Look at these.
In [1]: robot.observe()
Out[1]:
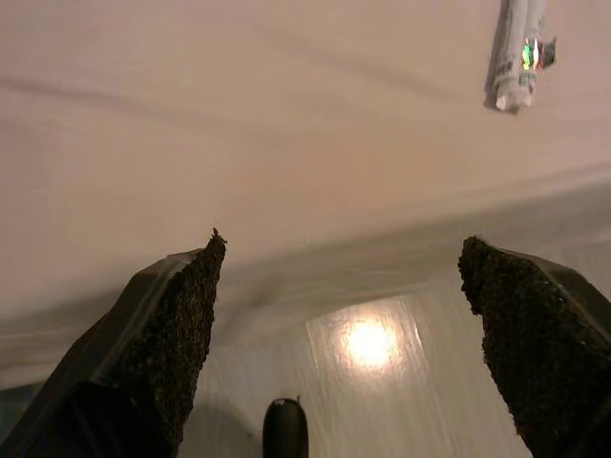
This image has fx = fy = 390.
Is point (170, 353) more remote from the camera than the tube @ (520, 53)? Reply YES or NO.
NO
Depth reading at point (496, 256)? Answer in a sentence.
Relative to the camera, point (496, 256) sits at a depth of 9.0 cm.
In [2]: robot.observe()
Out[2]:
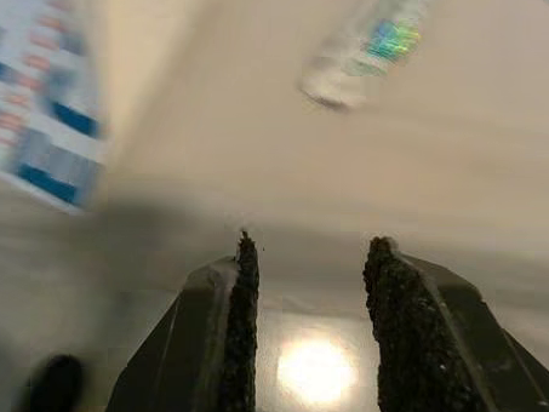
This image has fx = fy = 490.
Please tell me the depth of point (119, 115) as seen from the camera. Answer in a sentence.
In this image, the depth of point (119, 115) is roughly 22.6 cm.
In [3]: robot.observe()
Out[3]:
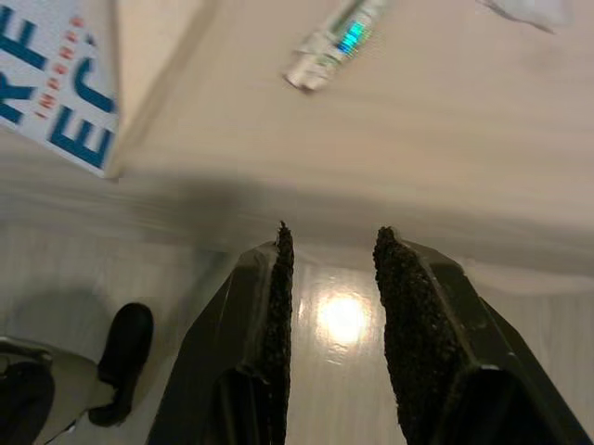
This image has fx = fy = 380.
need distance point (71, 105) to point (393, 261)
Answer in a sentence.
Point (393, 261) lies at a distance from point (71, 105) of about 22.4 cm.
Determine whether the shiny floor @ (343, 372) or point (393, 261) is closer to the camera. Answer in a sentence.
Between the shiny floor @ (343, 372) and point (393, 261), the one that comes first in depth is point (393, 261).
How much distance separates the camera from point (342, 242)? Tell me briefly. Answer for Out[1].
The distance between the lens and point (342, 242) is 25.3 cm.
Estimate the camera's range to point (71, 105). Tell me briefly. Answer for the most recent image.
The distance between the lens and point (71, 105) is 22.8 cm.
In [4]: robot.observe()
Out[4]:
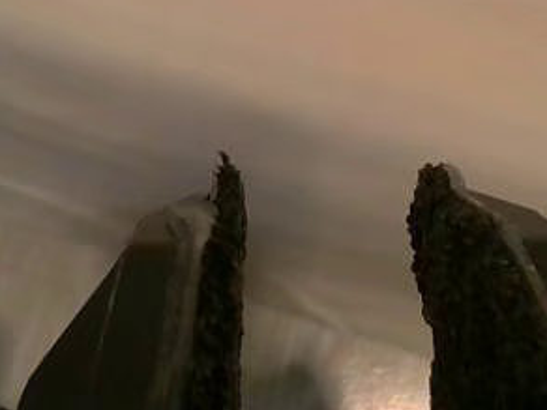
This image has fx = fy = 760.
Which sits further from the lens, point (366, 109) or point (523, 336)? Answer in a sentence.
Of point (523, 336) and point (366, 109), the one farther from the camera is point (366, 109).
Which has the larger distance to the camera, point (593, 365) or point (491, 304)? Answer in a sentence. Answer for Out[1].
As for point (593, 365) and point (491, 304), the farther away is point (491, 304).
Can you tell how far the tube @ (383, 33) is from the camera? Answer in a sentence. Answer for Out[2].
The estimated depth of the tube @ (383, 33) from the camera is 24.6 cm.
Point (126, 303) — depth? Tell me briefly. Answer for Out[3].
The distance between the lens and point (126, 303) is 64.6 cm.
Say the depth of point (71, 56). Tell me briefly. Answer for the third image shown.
Point (71, 56) has a depth from the camera of 22.5 cm.
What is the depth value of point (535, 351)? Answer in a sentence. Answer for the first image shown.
Relative to the camera, point (535, 351) sits at a depth of 7.3 cm.
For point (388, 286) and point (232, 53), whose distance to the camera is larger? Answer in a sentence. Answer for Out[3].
Of the two, point (388, 286) and point (232, 53), the farther is point (232, 53).
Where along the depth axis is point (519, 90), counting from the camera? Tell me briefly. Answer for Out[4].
The depth of point (519, 90) is 18.9 cm.
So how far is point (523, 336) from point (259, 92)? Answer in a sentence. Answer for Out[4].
A straight line from point (523, 336) to point (259, 92) would be 14.1 cm long.
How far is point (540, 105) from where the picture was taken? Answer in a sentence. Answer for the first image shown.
The estimated depth of point (540, 105) from the camera is 27.6 cm.
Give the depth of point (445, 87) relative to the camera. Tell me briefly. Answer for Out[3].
Point (445, 87) sits 24.7 cm from the camera.
